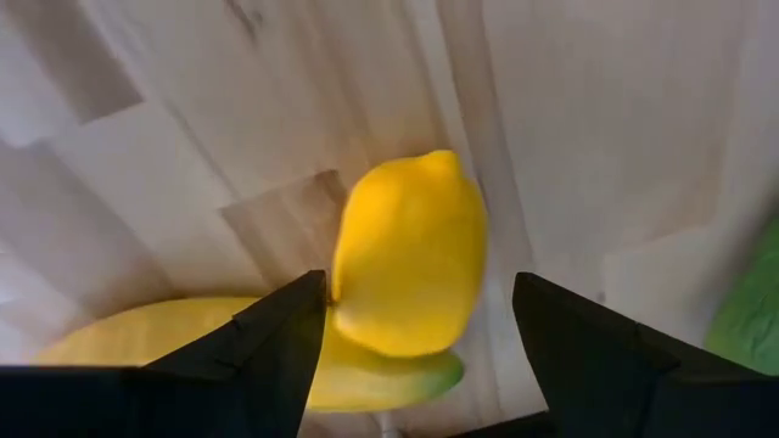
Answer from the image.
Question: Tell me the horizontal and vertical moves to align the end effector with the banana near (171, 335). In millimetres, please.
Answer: 87 mm to the left; 27 mm down

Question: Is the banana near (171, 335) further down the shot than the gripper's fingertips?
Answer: yes

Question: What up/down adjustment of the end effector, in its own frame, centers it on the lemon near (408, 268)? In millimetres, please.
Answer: 5 mm up

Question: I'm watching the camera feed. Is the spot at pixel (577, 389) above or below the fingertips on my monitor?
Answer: below

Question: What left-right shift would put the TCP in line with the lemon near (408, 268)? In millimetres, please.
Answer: 6 mm to the left

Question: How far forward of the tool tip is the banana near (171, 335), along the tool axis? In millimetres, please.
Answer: 17 mm

